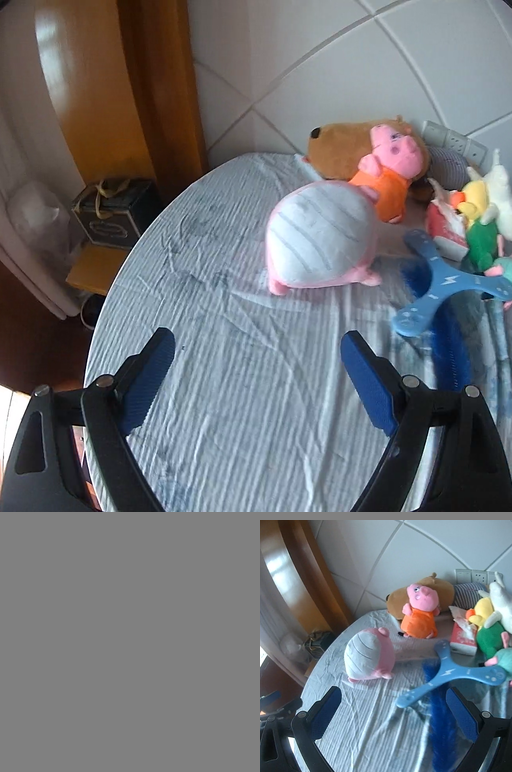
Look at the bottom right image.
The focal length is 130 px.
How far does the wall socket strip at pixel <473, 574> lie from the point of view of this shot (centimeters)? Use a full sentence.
The distance between the lens and the wall socket strip at pixel <473, 574> is 40.3 cm.
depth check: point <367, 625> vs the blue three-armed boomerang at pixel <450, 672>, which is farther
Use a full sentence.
Between point <367, 625> and the blue three-armed boomerang at pixel <450, 672>, the more distant from the lens is point <367, 625>.
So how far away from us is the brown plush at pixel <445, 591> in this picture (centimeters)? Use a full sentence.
The brown plush at pixel <445, 591> appears at a camera distance of 39.7 cm.
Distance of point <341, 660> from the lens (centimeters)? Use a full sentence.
Point <341, 660> sits 50.3 cm from the camera.
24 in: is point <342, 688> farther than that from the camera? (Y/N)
N
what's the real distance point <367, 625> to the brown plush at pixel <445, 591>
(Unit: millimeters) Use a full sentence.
The Euclidean distance from point <367, 625> to the brown plush at pixel <445, 591> measures 392 mm.
